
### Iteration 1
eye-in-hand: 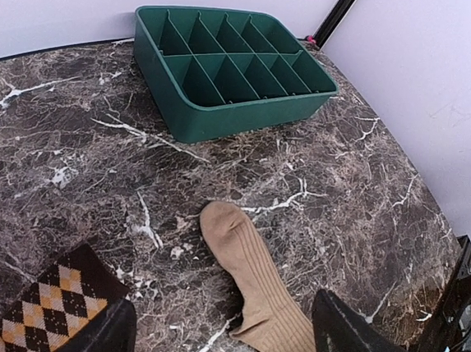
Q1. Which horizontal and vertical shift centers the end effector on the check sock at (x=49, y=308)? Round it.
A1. left: 16 centimetres / down: 13 centimetres


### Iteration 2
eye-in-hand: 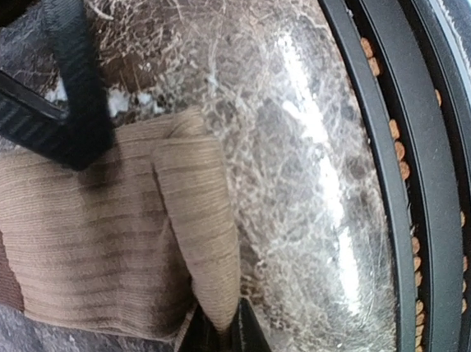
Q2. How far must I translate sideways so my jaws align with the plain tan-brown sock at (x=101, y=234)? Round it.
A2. left: 5 centimetres


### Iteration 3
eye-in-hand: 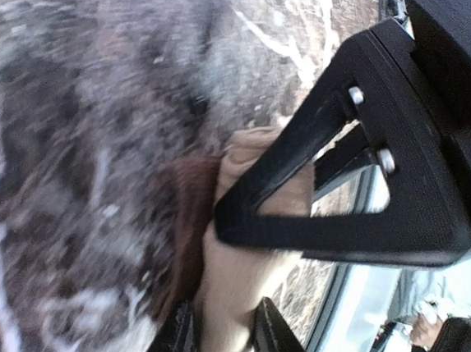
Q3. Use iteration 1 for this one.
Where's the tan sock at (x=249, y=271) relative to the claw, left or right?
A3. right

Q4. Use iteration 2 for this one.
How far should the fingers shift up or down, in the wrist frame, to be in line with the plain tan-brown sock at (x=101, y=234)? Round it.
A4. up: 2 centimetres

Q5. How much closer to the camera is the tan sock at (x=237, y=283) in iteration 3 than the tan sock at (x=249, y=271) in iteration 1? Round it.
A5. 22 centimetres

